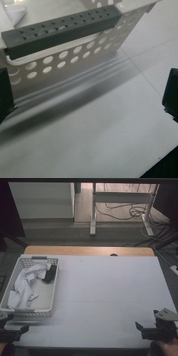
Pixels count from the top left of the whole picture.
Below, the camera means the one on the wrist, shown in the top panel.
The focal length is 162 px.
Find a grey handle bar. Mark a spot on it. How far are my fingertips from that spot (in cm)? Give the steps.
Where the fingertips would meet: pixel (82, 82), depth ~ 10.8 cm
Grey handle bar: pixel (61, 30), depth ~ 9.0 cm
Ahead = object depth - fingertip depth = 9.0 - 10.8 = -1.8 cm
Right of the fingertips ~ -1.2 cm
Down from the fingertips ~ -2.8 cm
Straight-line distance = sqrt(ahead**2 + right**2 + down**2) = sqrt((-1.8)**2 + (-1.2)**2 + (-2.8)**2) = 3.5 cm
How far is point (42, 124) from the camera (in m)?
0.15
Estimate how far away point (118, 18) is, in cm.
10.9
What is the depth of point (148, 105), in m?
0.18
